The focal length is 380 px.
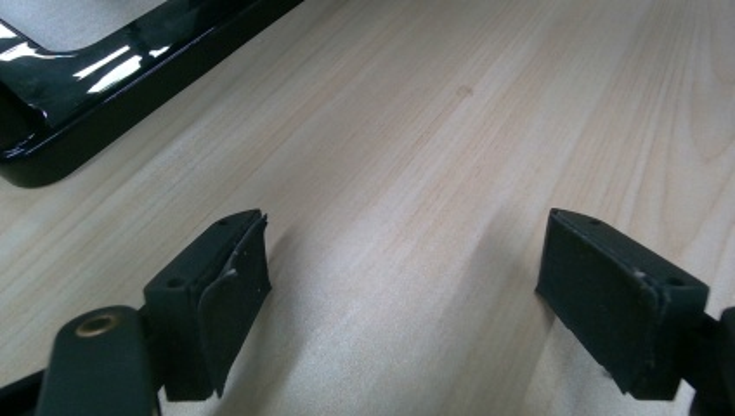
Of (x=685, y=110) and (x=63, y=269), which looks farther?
(x=685, y=110)

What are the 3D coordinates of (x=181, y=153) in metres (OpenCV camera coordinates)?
(-0.062, -0.018, 0.125)

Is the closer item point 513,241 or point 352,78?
point 513,241

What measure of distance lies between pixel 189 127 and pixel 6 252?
0.206 feet

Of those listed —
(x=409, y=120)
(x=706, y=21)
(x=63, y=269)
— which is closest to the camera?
(x=63, y=269)

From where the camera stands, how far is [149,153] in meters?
0.125

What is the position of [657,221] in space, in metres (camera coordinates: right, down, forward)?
(0.089, 0.004, 0.115)

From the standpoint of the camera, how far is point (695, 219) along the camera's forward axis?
0.115 m

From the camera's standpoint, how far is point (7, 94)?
0.104 meters

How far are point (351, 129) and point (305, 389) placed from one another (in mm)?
82

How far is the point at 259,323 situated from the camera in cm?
9.9

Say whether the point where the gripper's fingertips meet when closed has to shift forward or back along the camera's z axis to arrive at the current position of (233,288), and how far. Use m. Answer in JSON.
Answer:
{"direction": "back", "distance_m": 0.040}

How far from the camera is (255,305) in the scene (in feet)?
0.290

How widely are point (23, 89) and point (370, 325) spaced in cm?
13.1

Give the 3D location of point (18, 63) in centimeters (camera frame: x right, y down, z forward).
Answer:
(-11.6, -4.8, 12.5)

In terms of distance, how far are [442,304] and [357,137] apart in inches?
2.43

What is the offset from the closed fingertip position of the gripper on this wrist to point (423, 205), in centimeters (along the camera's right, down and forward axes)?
(0.8, -0.8, 0.3)

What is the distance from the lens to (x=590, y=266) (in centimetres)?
7.0

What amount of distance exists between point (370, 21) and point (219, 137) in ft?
0.267

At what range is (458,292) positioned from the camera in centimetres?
10.4

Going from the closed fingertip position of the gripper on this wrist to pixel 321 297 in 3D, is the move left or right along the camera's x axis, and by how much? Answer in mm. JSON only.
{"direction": "left", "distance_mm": 22}

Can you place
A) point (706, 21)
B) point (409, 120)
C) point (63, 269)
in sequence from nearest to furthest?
point (63, 269), point (409, 120), point (706, 21)

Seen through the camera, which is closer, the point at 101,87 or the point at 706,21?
the point at 101,87

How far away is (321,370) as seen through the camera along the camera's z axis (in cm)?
9.4

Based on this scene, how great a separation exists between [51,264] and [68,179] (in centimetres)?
2.9

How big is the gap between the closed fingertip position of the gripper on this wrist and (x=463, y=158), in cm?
3.5

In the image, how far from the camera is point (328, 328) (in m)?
0.099
